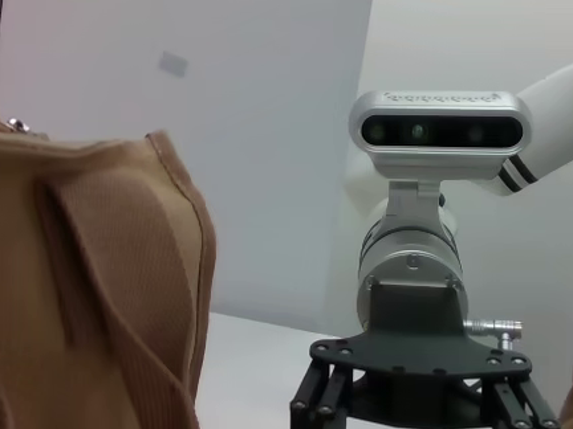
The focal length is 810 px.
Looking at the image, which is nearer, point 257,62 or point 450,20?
point 257,62

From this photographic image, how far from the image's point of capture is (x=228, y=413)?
0.70m

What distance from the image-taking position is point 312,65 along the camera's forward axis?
929 mm

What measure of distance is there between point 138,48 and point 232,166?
17.5 cm

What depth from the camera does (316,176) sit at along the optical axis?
951mm

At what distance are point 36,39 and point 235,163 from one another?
10.82 inches

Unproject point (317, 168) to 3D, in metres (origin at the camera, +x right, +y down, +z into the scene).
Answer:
(0.037, -0.054, 0.948)

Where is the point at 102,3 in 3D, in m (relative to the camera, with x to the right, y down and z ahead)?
(-0.212, -0.245, 0.944)

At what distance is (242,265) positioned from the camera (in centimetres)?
97.9

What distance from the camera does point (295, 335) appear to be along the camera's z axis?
0.94 metres

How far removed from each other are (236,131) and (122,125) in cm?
13.8

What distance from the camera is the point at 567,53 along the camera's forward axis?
6.929 ft

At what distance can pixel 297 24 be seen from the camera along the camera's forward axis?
3.030 feet

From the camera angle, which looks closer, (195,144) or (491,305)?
(195,144)

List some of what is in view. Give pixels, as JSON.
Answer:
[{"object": "bag", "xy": [13, 347]}]

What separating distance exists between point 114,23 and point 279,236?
315 mm

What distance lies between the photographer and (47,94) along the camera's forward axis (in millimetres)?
969
